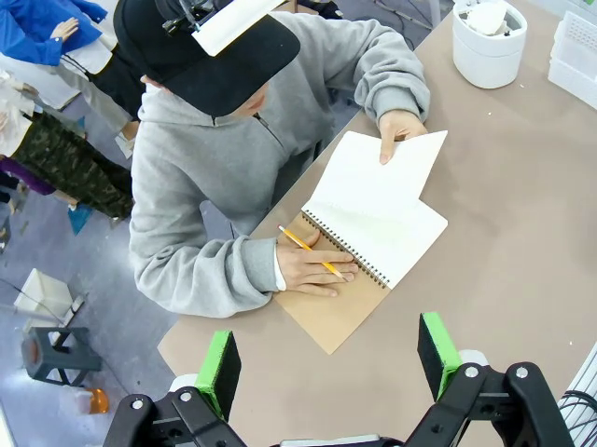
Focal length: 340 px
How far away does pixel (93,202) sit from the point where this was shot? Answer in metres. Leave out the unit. 1.704
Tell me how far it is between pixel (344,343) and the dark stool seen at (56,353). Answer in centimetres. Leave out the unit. 177.2
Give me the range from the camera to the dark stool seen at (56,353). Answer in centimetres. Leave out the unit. 143.7
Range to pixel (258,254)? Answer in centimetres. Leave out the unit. 51.6
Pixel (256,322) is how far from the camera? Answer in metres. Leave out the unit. 0.555
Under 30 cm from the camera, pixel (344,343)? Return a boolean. False
